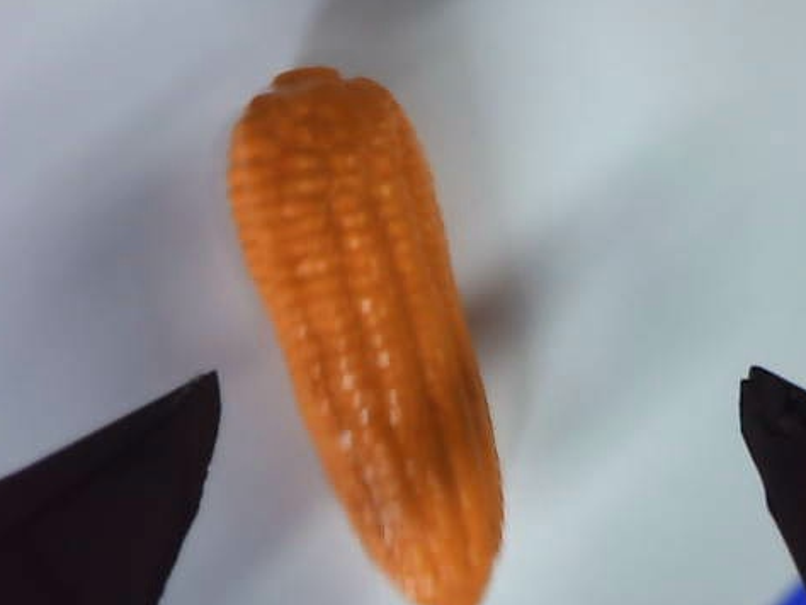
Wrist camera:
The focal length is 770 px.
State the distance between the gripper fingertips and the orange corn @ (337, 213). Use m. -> 0.06 meters
